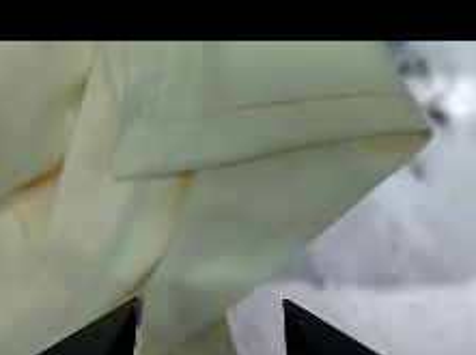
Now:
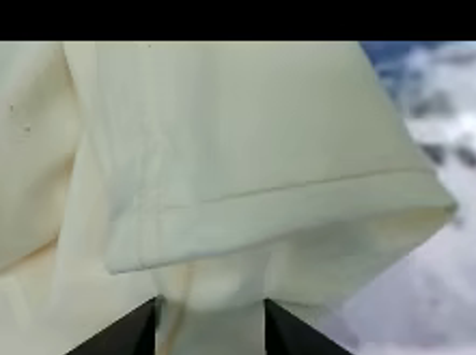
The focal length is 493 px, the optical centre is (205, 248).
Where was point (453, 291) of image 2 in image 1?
[412, 236]
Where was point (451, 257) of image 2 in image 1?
[414, 205]
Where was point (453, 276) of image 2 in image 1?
[414, 222]
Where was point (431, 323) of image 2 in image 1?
[390, 265]
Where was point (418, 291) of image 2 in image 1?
[383, 235]
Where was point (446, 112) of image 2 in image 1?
[426, 75]
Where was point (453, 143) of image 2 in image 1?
[428, 103]
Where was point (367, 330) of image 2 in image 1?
[333, 269]
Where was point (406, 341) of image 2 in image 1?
[366, 280]
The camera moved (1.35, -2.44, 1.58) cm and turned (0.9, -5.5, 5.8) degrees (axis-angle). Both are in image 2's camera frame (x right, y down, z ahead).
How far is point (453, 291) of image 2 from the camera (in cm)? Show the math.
In image 1: (412, 236)
Lens distortion: small
With the camera's turn undone = (412, 236) rotated by (-0.9, 5.5, -5.8) degrees = (468, 219)
Parallax in y = 219 - 291 = -72 px
Pixels from centre = 219 - 248 = -29 px
Depth = (focal length × move down - pixels from centre × move ahead) / parallax = (493 × (-2.44) - (-29) × 1.58) / (-72) = (-1202.92 - (-45.82)) / (-72) = -1157.1 / (-72) = 16.1 cm
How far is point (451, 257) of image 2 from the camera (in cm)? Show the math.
In image 1: (414, 205)
Lens distortion: small
With the camera's turn undone = (414, 205) rotated by (-0.9, 5.5, -5.8) degrees = (467, 187)
Parallax in y = 187 - 257 = -70 px
Pixels from centre = 187 - 248 = -61 px
Depth = (focal length × move down - pixels from centre × move ahead) / parallax = (493 × (-2.44) - (-61) × 1.58) / (-70) = (-1202.92 - (-96.38)) / (-70) = -1106.54 / (-70) = 15.8 cm
